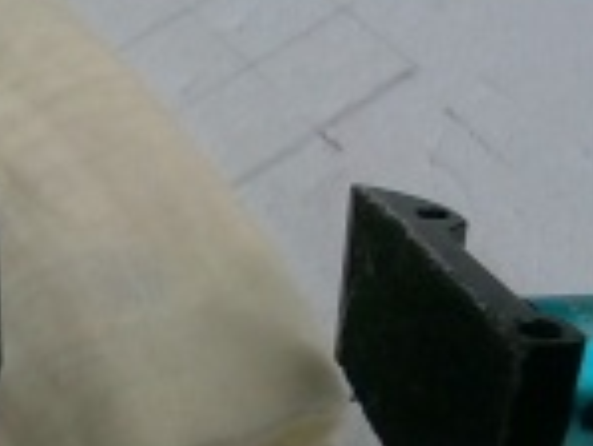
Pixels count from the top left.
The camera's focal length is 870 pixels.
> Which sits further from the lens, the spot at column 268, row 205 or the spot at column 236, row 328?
The spot at column 268, row 205.
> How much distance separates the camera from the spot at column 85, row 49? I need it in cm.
16.8 centimeters.
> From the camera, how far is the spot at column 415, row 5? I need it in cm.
18.1 centimeters.
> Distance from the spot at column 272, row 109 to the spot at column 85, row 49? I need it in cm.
3.9 centimeters.
